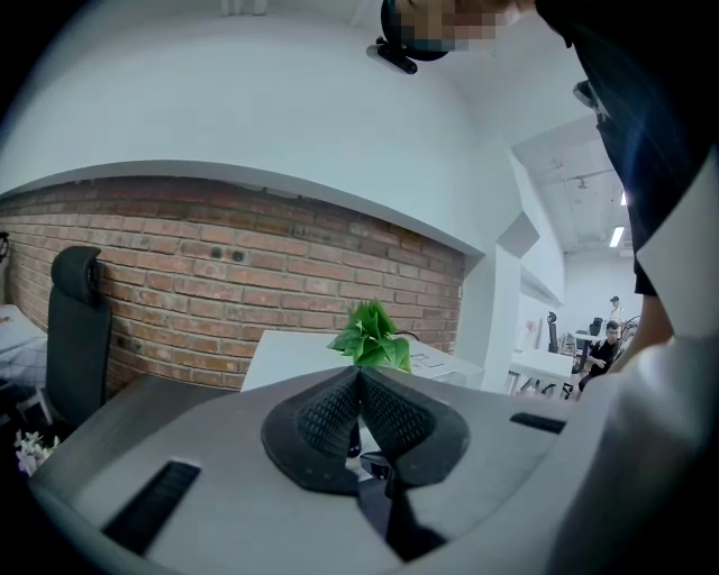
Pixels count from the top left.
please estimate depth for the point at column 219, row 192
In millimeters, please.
414
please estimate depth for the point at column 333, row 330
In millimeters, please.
577
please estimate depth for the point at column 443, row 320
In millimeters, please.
813
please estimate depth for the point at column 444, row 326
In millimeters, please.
817
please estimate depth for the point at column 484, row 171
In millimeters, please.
758
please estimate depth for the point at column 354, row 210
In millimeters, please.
609
